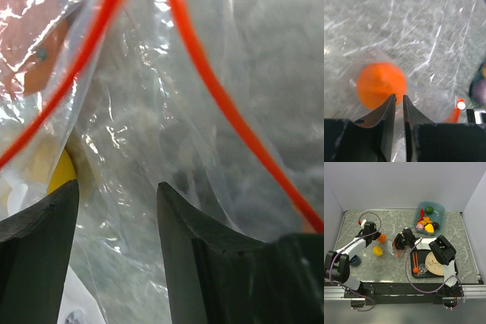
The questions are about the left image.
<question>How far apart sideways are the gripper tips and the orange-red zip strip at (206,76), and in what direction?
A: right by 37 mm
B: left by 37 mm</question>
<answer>A</answer>
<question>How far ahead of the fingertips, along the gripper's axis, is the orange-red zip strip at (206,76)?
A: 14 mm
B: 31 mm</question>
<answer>A</answer>
